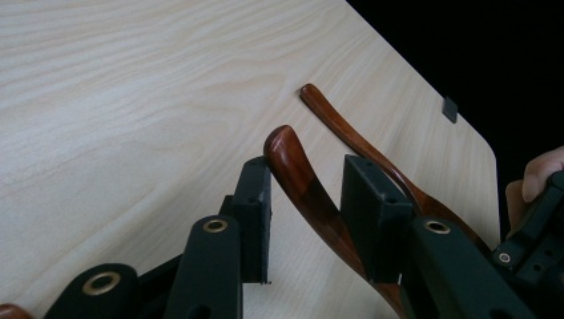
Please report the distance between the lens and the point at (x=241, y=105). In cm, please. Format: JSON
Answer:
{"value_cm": 17.7}
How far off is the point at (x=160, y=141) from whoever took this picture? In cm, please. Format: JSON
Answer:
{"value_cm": 13.9}
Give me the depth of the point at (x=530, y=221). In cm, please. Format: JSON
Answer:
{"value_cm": 15.4}
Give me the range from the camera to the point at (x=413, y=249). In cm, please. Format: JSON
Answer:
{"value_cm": 6.7}
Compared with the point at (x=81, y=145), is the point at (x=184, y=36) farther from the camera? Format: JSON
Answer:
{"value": true}
